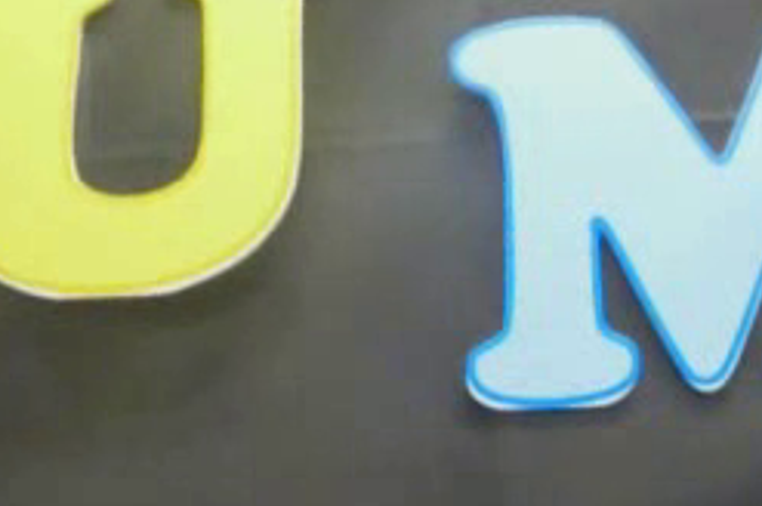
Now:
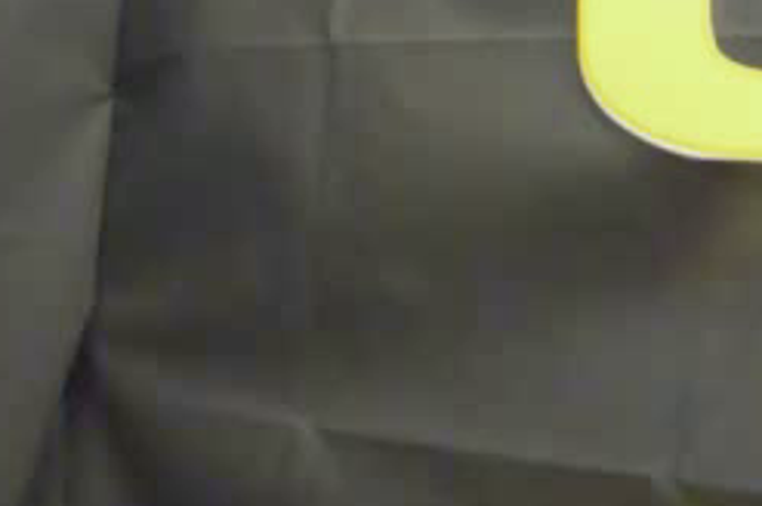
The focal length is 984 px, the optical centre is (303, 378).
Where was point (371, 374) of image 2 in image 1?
out of view
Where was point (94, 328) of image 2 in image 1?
out of view
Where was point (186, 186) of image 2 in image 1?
out of view
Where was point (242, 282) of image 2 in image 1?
out of view
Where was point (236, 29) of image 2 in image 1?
out of view
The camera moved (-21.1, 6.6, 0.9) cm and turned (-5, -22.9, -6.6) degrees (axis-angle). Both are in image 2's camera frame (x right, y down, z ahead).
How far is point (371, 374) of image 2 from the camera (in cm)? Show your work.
In image 1: out of view, so can't triangulate
Depth ≈ 94.9 cm
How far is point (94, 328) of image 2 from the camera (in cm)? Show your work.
In image 1: out of view, so can't triangulate
Depth ≈ 113.0 cm
